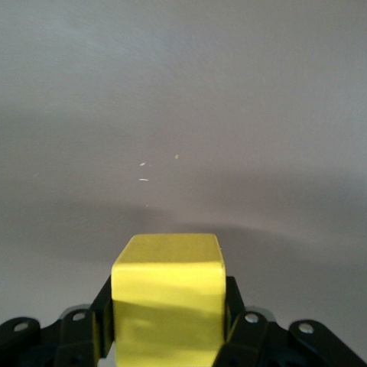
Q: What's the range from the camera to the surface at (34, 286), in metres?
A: 0.268 metres
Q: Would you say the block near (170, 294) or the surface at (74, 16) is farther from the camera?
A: The surface at (74, 16)
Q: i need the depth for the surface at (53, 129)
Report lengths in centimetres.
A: 23.2 centimetres
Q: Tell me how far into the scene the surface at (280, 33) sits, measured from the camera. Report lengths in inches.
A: 7.9 inches
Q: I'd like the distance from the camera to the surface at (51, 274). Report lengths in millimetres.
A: 263 millimetres
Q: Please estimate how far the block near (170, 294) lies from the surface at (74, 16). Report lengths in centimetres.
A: 20.0 centimetres
